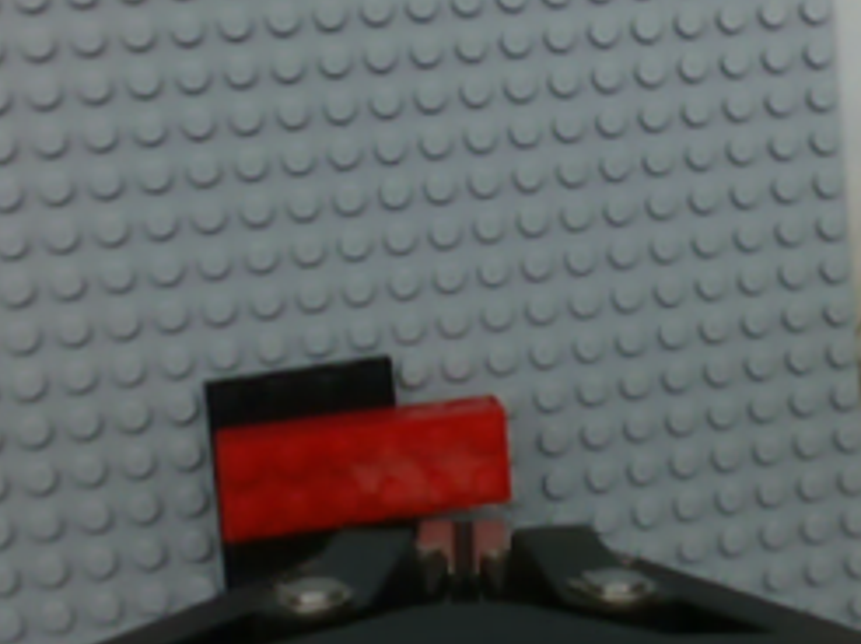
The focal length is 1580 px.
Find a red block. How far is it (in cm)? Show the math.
Pixel: (323, 474)
Edges: (219, 487), (507, 448)
Span in pixels = √((507 − 219)² + (487 − 448)²) = 291 px
Real span ≈ 4.8 cm
Distance from the camera = focal length × real span ÷ span in pixels = 1580 × 4.8 ÷ 291 = 26.1 cm
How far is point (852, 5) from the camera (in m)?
0.292
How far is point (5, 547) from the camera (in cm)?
26.6
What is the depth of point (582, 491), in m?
0.287
